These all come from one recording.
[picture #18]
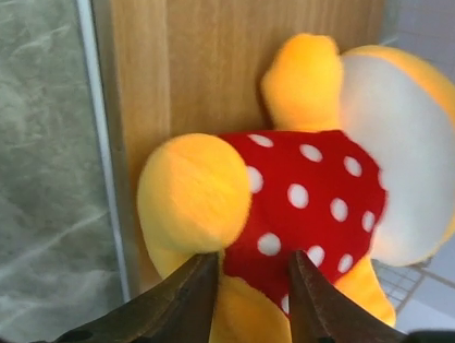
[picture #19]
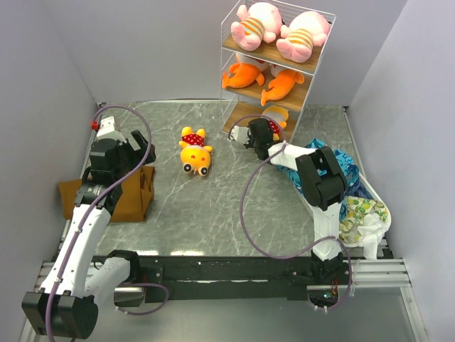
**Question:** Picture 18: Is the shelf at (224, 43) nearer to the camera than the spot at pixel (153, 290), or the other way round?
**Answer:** spot at pixel (153, 290)

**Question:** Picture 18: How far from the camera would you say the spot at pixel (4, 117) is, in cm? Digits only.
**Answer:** 12.8

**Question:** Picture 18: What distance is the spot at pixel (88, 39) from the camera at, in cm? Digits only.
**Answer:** 13.7

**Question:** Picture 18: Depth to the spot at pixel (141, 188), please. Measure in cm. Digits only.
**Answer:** 14.7

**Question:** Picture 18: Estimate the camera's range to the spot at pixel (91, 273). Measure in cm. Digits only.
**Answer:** 16.9

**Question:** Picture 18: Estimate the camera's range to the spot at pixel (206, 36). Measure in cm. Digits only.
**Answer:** 15.8

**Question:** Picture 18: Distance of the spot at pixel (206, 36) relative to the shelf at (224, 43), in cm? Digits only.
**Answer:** 1.0

